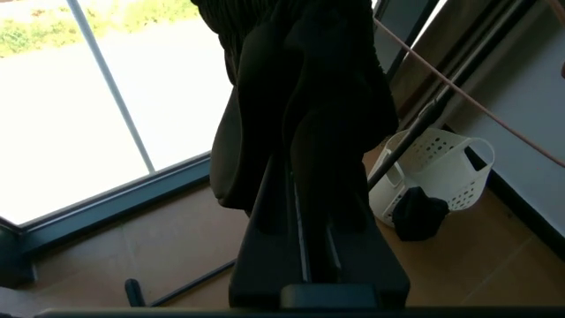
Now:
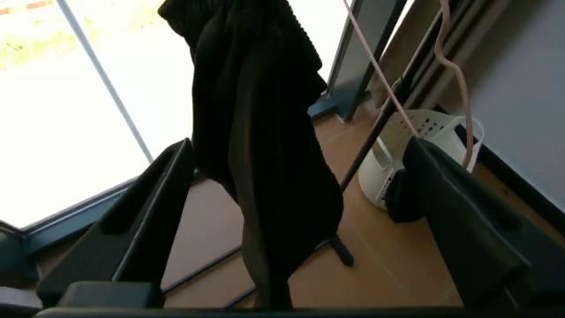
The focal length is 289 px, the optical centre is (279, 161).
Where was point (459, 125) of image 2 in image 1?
[468, 147]
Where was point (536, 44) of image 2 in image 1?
[549, 72]
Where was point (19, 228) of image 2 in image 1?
[17, 225]
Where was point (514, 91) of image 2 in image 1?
[523, 116]
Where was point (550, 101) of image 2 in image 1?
[560, 128]
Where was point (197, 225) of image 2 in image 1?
[200, 232]
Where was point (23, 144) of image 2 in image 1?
[29, 139]
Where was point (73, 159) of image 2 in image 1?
[78, 157]
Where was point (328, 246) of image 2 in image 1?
hidden
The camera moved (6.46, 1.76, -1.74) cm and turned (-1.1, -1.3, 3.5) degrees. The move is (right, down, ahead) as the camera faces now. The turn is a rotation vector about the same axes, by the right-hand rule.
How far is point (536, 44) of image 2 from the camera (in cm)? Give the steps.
Same point in image 1: (549, 72)
Lens distortion: small
Corrected for the turn = (549, 72) rotated by (1.1, 1.3, -3.5) degrees = (557, 47)
Shift in x = 557 - 536 = 21 px
Pixels from centre = 557 - 279 = 278 px
Depth = (focal length * move right - pixels from centre * move ahead) / shift = (289 * 6.46 - 278 * (-1.74)) / 21 = (1866.94 - (-483.72)) / 21 = 2350.66 / 21 = 111.9 cm
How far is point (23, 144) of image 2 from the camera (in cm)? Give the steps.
Same point in image 1: (29, 139)
Lens distortion: small
Corrected for the turn = (29, 139) rotated by (1.1, 1.3, -3.5) degrees = (39, 149)
Shift in x = 39 - 23 = 16 px
Pixels from centre = 39 - 279 = -240 px
Depth = (focal length * move right - pixels from centre * move ahead) / shift = (289 * 6.46 - (-240) * (-1.74)) / 16 = (1866.94 - 417.6) / 16 = 1449.34 / 16 = 90.6 cm
